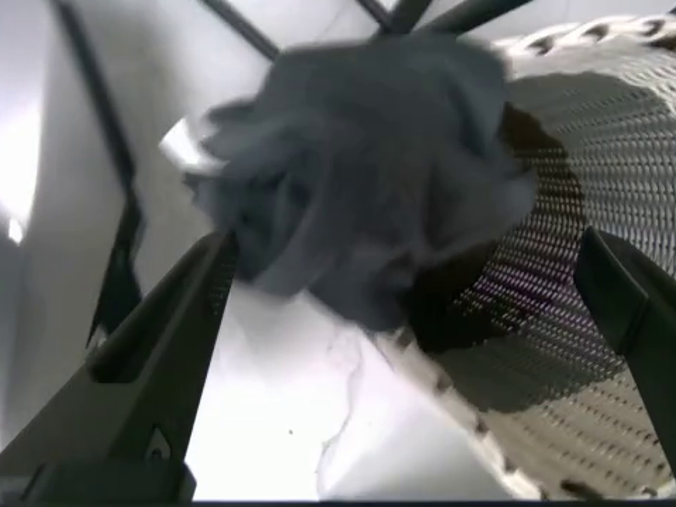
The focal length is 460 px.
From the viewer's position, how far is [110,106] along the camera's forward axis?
21.63 inches

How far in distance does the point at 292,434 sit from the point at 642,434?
479 millimetres

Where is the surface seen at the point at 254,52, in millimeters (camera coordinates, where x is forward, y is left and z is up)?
(583, 104, 253)

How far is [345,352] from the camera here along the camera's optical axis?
0.688 m

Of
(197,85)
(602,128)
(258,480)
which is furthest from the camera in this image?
(258,480)

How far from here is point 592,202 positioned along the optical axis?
1.887ft

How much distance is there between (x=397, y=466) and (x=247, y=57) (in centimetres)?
66.8

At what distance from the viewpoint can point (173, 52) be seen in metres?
0.558

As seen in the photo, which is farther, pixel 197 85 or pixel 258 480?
pixel 258 480

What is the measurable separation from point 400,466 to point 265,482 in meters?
0.226

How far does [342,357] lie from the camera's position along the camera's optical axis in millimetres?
687

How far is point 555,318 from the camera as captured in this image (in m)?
0.591

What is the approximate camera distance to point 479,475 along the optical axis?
2.692 feet

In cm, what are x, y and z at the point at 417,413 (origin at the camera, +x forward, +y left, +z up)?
(74.9, -13.3, -26.4)

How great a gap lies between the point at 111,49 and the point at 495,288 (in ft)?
1.889

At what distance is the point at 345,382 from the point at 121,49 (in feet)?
1.725

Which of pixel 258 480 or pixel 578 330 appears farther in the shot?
pixel 258 480

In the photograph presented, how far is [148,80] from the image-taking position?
556mm

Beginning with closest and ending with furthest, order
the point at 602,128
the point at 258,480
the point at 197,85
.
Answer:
the point at 602,128, the point at 197,85, the point at 258,480

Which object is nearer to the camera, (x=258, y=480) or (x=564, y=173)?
(x=564, y=173)

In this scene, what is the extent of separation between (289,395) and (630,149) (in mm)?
546

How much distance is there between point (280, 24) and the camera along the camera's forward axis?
0.587 meters

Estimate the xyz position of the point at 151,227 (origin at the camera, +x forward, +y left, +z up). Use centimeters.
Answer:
(58.7, 23.0, 3.3)
